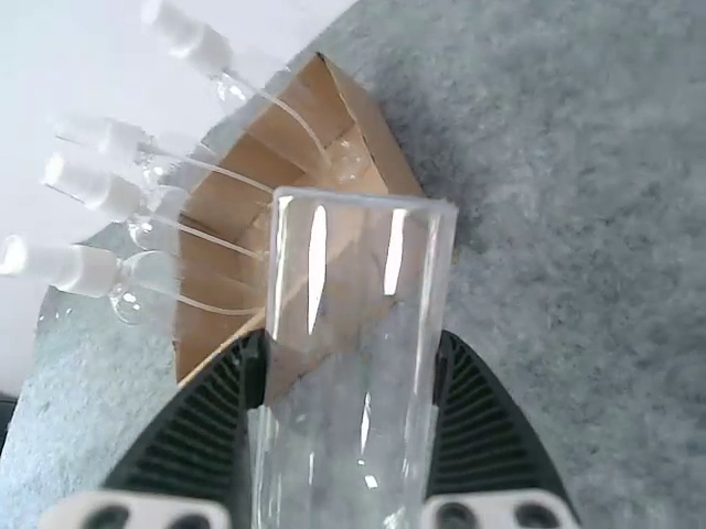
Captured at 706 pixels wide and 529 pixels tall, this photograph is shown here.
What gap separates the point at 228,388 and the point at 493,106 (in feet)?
0.637

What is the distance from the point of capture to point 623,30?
0.202 m

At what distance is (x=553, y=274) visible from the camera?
192 mm

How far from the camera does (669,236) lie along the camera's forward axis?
166mm

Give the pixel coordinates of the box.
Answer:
(221, 209)

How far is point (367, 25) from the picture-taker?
1.176 feet

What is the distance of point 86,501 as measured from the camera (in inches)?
2.86

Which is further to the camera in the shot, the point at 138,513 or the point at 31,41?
the point at 31,41

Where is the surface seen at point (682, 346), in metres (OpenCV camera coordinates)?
(0.102, 0.025, 0.153)

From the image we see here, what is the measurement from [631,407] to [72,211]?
0.658 m

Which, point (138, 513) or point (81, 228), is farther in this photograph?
point (81, 228)

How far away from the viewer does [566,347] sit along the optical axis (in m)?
0.179

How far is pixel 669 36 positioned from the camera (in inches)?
7.35

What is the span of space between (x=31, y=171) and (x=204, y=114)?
0.222 m

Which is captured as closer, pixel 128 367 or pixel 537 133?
pixel 537 133

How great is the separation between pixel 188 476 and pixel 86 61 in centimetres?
47.6

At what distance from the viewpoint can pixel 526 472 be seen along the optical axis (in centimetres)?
8.5

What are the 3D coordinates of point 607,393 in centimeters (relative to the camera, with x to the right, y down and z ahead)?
(8.5, 4.3, 16.5)
